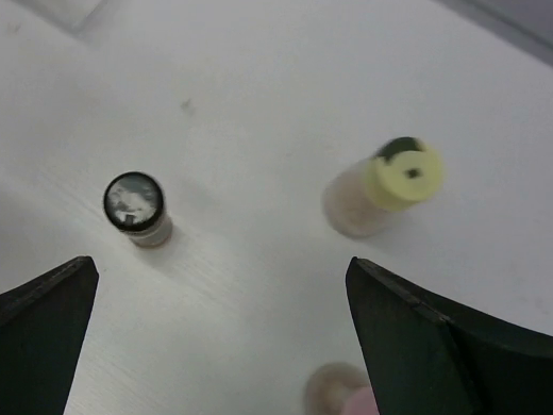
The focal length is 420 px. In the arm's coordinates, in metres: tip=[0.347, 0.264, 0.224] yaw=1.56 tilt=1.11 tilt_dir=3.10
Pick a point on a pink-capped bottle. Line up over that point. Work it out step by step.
Pink-capped bottle: at (350, 411)
Going straight down, the gripper lands at: (207, 295)
Gap right in the picture ≈ 0.089 m
Gap up in the picture ≈ -0.076 m
Picture right, in the arm's axes = (cos(yaw), sin(yaw)) = (cos(1.56), sin(1.56)) = (0.011, 1.000)
Picture up, in the arm's axes = (-sin(yaw), cos(yaw)) = (-1.000, 0.011)
Move = gap right × picture right + gap up × picture up = 0.089 × (0.011, 1.000) + (-0.076) × (-1.000, 0.011) = (0.077, 0.088) m
New position = tip + move = (0.347, 0.264) + (0.077, 0.088) = (0.424, 0.352) m
Length of the move = √(0.077² + 0.088²) = 0.117 m
Lined up already (within 0.02 m)? 0.117 ≥ 0.02, so no
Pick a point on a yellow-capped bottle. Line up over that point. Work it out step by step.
Yellow-capped bottle: at (382, 187)
Going straight down, the gripper lands at: (207, 295)
Gap right in the picture ≈ 0.119 m
Gap up in the picture ≈ 0.068 m
Picture right, in the arm's axes = (cos(yaw), sin(yaw)) = (cos(1.56), sin(1.56)) = (0.011, 1.000)
Picture up, in the arm's axes = (-sin(yaw), cos(yaw)) = (-1.000, 0.011)
Move = gap right × picture right + gap up × picture up = 0.119 × (0.011, 1.000) + 0.068 × (-1.000, 0.011) = (-0.067, 0.120) m
New position = tip + move = (0.347, 0.264) + (-0.067, 0.120) = (0.280, 0.384) m
Length of the move = √((-0.067)² + 0.120²) = 0.137 m
Lined up already (within 0.02 m)? 0.137 ≥ 0.02, so no
